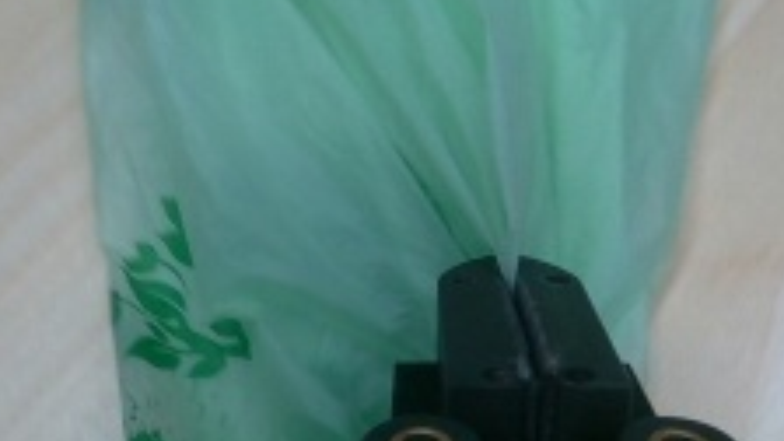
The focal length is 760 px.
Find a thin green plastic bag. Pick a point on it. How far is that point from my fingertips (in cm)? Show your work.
Where the fingertips would meet: at (498, 316), depth ≈ 11.4 cm
Thin green plastic bag: at (393, 110), depth ≈ 12.9 cm
Ahead = object depth - fingertip depth = 12.9 - 11.4 = 1.5 cm
Right of the fingertips ≈ -1.6 cm
Down from the fingertips ≈ -3.4 cm
Straight-line distance = √(ahead² + right² + down²) = √(1.5² + (-1.6)² + (-3.4)²) = 4.0 cm
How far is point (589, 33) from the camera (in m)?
0.132
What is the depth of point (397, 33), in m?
0.135
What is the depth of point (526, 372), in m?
0.081
